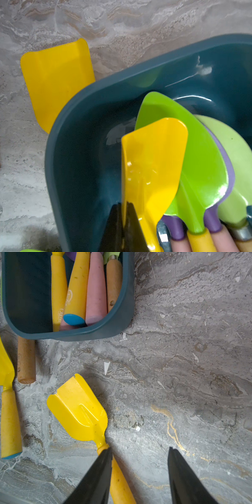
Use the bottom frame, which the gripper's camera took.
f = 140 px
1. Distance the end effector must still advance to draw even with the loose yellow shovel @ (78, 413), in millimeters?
Looks like 104 millimeters.
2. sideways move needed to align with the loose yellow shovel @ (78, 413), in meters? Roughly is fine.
It's 0.10 meters left.
